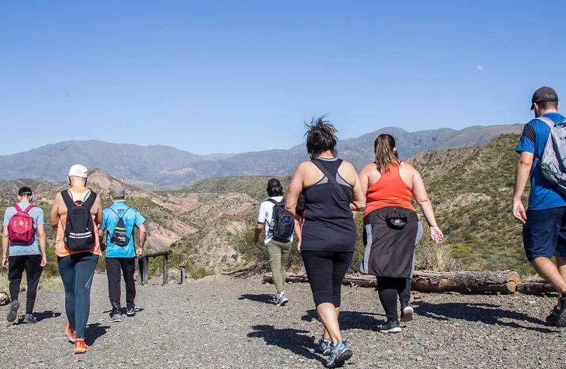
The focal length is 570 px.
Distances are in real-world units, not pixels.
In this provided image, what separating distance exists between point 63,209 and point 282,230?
10.2 ft

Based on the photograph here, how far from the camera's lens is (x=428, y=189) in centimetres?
4469

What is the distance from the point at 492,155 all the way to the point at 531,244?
45373 mm

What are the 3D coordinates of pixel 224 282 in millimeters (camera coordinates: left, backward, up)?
(1334, -13017, -2223)

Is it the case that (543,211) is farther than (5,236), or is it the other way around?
(5,236)

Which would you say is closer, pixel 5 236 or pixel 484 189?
pixel 5 236

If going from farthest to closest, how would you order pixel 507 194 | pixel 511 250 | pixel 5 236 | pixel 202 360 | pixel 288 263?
pixel 507 194 > pixel 511 250 > pixel 288 263 > pixel 5 236 > pixel 202 360

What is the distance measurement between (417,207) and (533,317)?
2990cm

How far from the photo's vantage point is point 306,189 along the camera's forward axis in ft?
15.9

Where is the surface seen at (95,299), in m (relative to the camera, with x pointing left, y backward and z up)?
(3.70, -11.24, -2.26)

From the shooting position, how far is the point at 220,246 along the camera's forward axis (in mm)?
32769

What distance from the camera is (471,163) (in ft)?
154

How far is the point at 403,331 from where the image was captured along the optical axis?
5.98 metres

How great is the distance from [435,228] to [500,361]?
1.46m

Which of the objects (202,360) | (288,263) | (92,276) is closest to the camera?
(202,360)

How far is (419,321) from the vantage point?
6437 mm

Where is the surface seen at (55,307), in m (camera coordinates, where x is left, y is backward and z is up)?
(4.00, -10.01, -2.17)

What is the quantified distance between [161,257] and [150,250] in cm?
1830

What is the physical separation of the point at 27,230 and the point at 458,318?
228 inches

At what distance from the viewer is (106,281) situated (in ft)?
56.2

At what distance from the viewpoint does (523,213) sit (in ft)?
18.1

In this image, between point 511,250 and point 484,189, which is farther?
point 484,189

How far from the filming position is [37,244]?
8.13 metres
